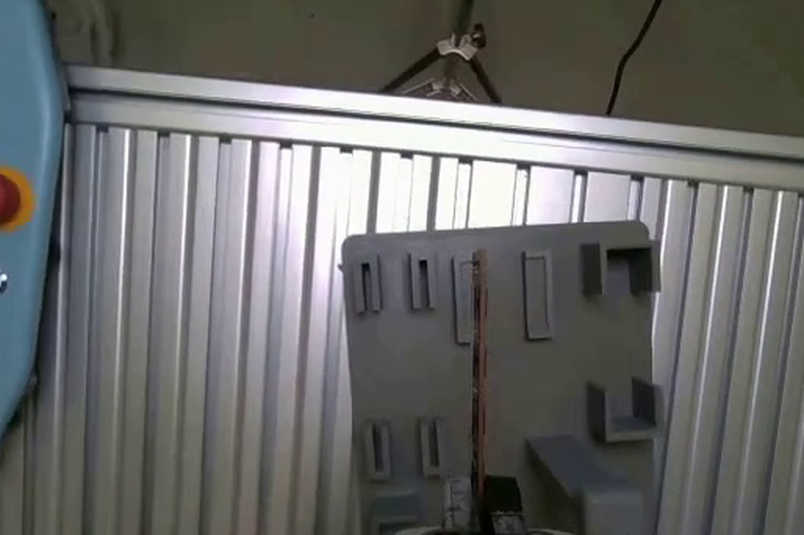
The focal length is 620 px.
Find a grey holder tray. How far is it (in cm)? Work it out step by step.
Location: (574, 407)
Opposite edges: (353, 396), (651, 383)
Size in pixels = sqrt((651 - 353)**2 + (396 - 383)**2) = 298 px
True size ~ 19.7 cm
Depth = focal length * true size / size in pixels = 620 * 19.7 / 298 = 41.0 cm
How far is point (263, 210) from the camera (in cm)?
40.8
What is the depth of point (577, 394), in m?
0.423
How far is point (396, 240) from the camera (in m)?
0.406
